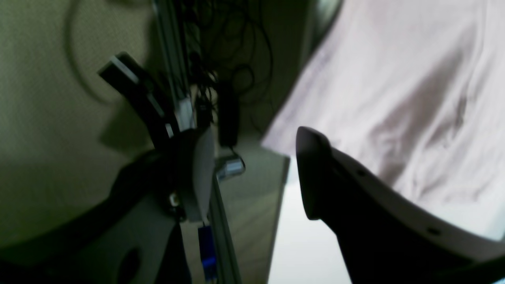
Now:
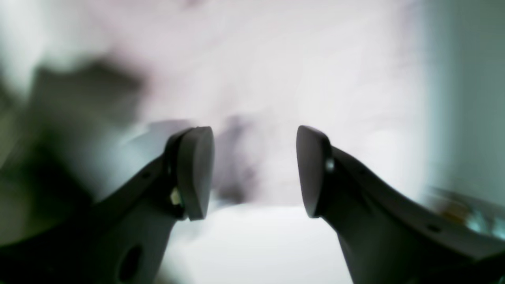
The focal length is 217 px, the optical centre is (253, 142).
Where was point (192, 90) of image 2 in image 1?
[372, 43]
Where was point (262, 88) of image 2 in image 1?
[423, 63]
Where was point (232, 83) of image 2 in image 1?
[404, 48]
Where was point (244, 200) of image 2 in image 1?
hidden
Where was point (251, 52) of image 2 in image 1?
[435, 21]
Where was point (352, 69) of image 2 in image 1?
[504, 74]
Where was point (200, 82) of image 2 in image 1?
[382, 37]
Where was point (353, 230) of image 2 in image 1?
on the gripper
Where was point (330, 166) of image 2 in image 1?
on the gripper
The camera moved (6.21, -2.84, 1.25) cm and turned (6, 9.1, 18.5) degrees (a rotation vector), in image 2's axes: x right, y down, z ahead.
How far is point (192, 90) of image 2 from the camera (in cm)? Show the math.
Match in image 1: (372, 43)
Lens distortion: small
Corrected for the turn = (372, 43) rotated by (-6, -9.1, -18.5) degrees = (297, 50)
Parallax in x = 297 - 192 = 105 px
Pixels from centre = 297 - 253 = 44 px
Depth = (focal length * move right - pixels from centre * move ahead) / parallax = (217 * 6.21 - 44 * 1.25) / 105 = (1347.57 - 55) / 105 = 1292.57 / 105 = 12.3 cm
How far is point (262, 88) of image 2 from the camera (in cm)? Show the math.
Match in image 1: (423, 63)
Lens distortion: small
Corrected for the turn = (423, 63) rotated by (-6, -9.1, -18.5) degrees = (343, 55)
Parallax in x = 343 - 262 = 81 px
Pixels from centre = 343 - 253 = 90 px
Depth = (focal length * move right - pixels from centre * move ahead) / parallax = (217 * 6.21 - 90 * 1.25) / 81 = (1347.57 - 112.5) / 81 = 1235.07 / 81 = 15.2 cm
